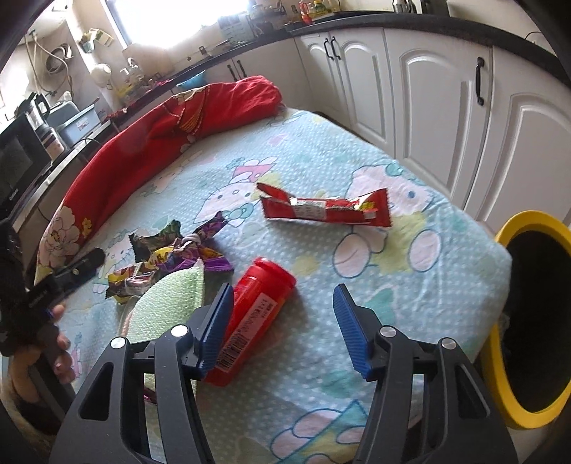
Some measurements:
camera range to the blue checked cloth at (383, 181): Blue checked cloth not found.
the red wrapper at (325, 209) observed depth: 166 mm.
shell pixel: Not found.
